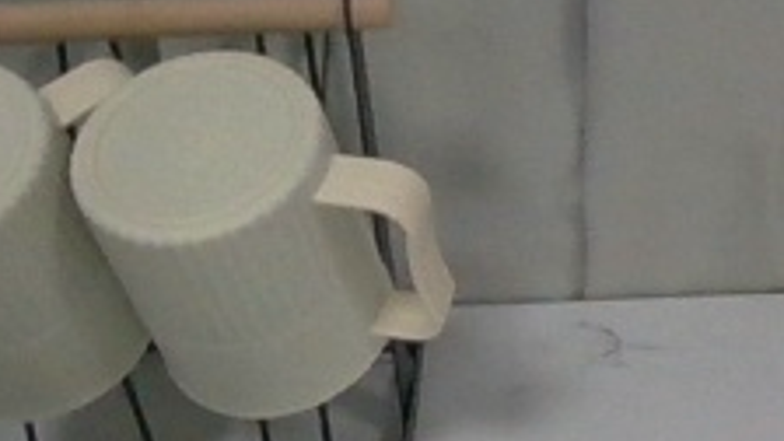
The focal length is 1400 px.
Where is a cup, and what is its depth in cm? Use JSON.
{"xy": [229, 215], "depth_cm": 39.5}
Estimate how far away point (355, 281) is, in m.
0.442
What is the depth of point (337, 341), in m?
0.451
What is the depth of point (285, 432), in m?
0.532
